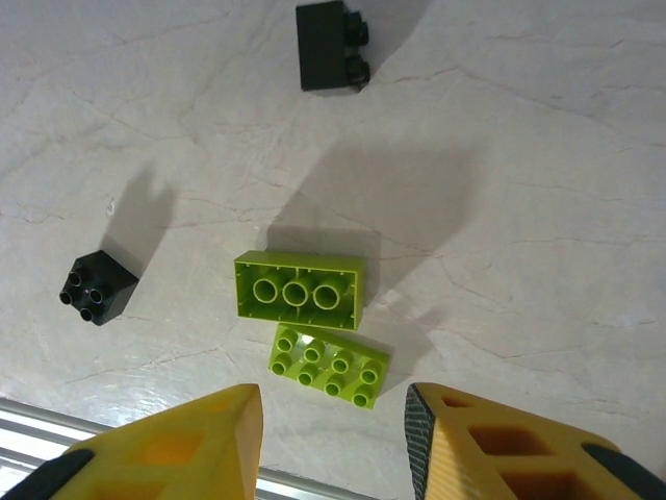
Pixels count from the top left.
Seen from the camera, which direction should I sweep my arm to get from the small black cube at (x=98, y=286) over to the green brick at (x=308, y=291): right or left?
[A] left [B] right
B
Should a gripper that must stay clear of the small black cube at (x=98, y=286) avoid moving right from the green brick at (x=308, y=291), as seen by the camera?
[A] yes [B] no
B
